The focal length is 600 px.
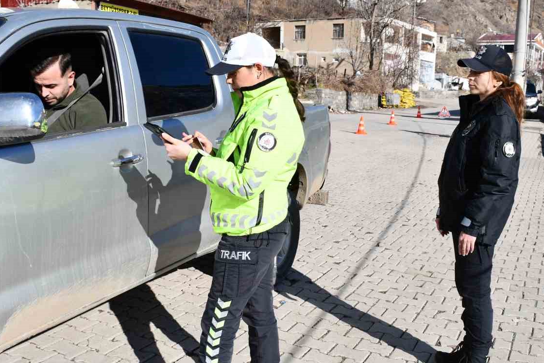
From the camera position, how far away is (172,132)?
363 cm

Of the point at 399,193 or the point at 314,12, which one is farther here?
the point at 314,12

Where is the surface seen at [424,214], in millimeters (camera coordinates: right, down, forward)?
(2116, 457, 8360)

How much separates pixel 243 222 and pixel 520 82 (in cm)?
2214

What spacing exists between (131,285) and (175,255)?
392mm

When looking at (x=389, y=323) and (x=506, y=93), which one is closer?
(x=506, y=93)

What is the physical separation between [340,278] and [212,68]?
333 cm

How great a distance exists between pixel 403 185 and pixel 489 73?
24.7 ft

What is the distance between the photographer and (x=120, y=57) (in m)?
3.40

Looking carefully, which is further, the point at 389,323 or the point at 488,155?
the point at 389,323

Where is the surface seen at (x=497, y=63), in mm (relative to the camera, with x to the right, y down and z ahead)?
(1267, -659, 3393)

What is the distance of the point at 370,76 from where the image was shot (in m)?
44.2

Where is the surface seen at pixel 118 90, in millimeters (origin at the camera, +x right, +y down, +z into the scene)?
(-870, -516, 3387)

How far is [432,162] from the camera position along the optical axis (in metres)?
14.3

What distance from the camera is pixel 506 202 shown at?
3.28 meters

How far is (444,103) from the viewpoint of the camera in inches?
2023

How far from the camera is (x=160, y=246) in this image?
11.6ft

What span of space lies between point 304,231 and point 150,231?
3869mm

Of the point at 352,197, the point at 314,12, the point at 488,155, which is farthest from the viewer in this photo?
the point at 314,12

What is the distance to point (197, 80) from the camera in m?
4.17

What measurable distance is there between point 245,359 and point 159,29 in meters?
2.17

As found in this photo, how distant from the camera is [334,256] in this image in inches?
243

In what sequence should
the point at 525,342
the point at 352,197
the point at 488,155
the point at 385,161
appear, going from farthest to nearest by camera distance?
the point at 385,161
the point at 352,197
the point at 525,342
the point at 488,155
